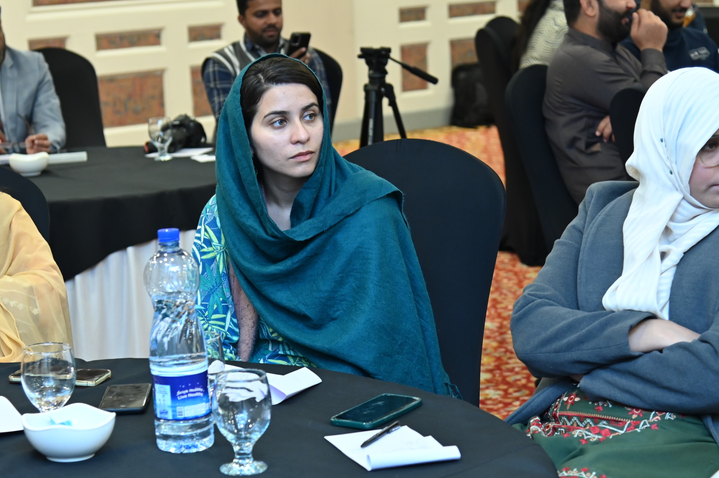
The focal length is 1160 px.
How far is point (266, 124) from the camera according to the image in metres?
2.38

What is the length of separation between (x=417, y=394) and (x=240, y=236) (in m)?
0.66

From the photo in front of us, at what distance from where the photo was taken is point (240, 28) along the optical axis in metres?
7.91

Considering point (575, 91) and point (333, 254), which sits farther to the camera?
point (575, 91)

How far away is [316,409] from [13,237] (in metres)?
1.21

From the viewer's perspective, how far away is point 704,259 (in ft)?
6.88

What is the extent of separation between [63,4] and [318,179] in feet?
17.4

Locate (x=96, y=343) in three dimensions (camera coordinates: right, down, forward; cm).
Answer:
(-86, 34, 373)

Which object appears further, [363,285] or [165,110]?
[165,110]

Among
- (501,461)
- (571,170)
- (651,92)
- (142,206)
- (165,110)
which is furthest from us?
(165,110)

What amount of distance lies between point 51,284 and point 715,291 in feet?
4.74

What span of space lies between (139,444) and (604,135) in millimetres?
3045

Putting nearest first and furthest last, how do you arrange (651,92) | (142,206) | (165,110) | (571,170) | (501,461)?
1. (501,461)
2. (651,92)
3. (142,206)
4. (571,170)
5. (165,110)

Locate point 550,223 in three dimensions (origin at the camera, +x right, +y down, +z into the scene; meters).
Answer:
(0.70, -0.06, 4.30)

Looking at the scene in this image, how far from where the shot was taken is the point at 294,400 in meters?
1.82

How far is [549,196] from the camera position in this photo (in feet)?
14.3

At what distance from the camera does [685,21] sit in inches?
220

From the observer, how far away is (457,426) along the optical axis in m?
1.68

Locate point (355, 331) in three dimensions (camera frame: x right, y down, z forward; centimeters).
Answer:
(-1, 18, 227)

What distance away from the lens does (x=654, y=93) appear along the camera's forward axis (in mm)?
2206

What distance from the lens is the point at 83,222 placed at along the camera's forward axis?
356cm

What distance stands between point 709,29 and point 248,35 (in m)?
3.58

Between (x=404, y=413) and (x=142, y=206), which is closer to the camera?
(x=404, y=413)
